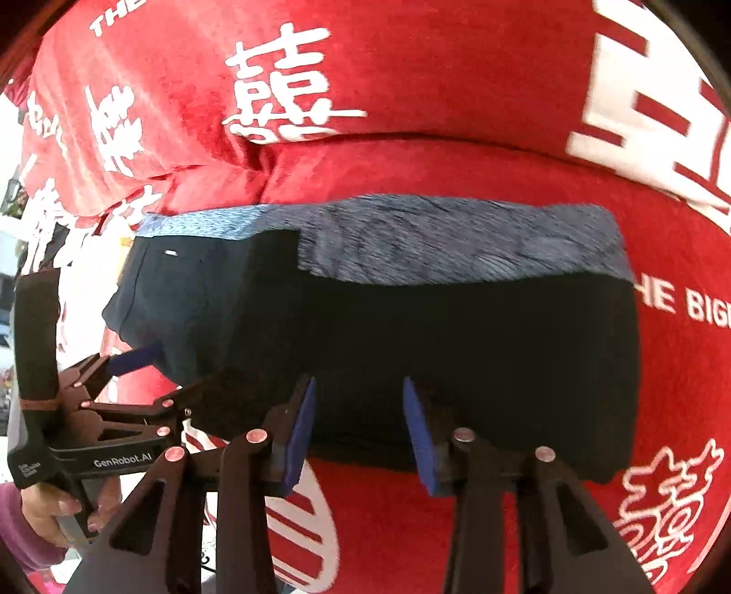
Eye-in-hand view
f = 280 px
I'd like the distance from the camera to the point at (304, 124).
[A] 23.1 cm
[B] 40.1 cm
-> [A] 23.1 cm
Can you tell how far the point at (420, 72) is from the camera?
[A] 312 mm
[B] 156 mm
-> [B] 156 mm
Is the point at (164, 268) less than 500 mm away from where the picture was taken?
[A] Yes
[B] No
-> [A] Yes
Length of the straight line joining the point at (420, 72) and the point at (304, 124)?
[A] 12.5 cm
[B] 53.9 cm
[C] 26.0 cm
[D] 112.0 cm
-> [A] 12.5 cm
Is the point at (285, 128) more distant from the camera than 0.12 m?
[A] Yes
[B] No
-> [A] Yes
